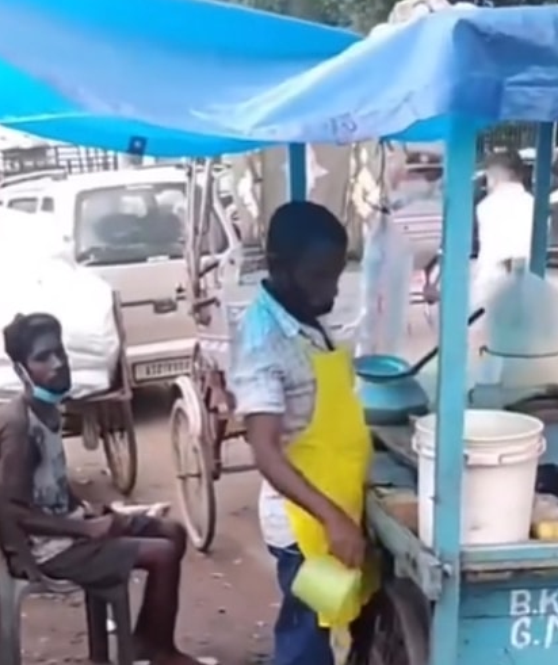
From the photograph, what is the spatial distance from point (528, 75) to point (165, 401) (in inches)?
285

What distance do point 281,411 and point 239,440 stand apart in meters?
4.58

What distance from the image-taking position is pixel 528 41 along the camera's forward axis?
9.38 feet

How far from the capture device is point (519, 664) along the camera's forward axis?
128 inches

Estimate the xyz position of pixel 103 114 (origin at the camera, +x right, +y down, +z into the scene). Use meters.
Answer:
(-0.42, -0.52, 3.18)

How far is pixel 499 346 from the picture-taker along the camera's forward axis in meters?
4.82

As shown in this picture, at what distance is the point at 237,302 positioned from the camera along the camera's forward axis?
21.9 ft

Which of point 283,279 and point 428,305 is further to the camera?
point 428,305

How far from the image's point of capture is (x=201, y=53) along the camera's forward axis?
12.8ft

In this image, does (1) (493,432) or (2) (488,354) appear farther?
(2) (488,354)

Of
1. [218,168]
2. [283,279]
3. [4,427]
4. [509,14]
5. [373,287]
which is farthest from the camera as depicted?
[218,168]

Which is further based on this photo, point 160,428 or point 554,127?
point 160,428

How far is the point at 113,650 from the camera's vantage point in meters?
5.12

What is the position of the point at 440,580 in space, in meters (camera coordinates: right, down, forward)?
(0.37, 0.57, 3.10)

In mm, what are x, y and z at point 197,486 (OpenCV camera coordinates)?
(-397, 748, 6479)

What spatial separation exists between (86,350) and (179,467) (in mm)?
863

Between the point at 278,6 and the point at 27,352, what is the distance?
21.5 metres

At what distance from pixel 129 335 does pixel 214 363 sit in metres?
2.10

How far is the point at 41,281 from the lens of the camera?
775 centimetres

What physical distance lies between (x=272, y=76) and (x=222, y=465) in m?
3.26

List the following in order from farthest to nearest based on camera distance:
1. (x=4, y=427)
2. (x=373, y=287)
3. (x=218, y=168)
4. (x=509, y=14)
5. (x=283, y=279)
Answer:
(x=218, y=168) > (x=373, y=287) > (x=4, y=427) > (x=283, y=279) > (x=509, y=14)

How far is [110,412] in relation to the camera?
7280mm

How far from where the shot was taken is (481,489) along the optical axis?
3.17m
